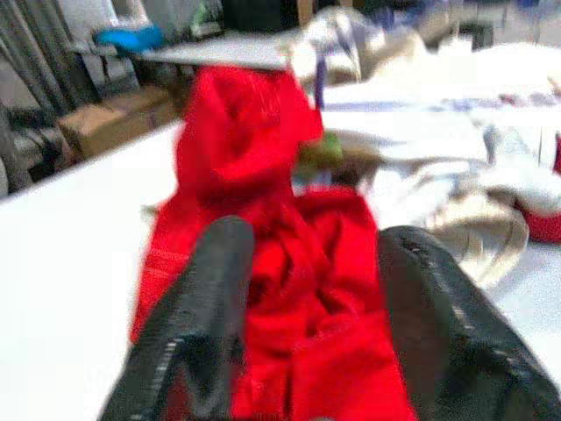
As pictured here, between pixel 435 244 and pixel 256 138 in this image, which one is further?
pixel 256 138

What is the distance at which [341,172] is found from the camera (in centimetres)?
34.0

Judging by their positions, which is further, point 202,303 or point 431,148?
point 431,148

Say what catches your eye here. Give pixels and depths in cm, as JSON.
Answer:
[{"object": "red garment", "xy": [290, 263], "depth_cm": 25.6}]

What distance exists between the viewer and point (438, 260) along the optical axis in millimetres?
73

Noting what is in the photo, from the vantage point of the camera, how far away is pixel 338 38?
1.514ft

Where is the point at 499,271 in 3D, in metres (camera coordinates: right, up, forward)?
(0.186, -0.051, 0.303)

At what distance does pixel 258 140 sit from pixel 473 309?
0.680 ft

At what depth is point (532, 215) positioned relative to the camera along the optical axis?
32.1cm

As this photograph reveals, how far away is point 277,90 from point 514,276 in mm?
259

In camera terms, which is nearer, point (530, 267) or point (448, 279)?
point (448, 279)

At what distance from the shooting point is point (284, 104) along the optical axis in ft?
0.870

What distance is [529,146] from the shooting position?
0.335 metres

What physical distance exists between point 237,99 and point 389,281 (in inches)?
8.43

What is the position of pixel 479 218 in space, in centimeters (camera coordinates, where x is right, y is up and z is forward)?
(16.3, -0.6, 29.4)

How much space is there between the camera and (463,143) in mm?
305

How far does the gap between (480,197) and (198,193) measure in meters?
0.231

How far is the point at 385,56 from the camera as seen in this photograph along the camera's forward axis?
1.541 ft
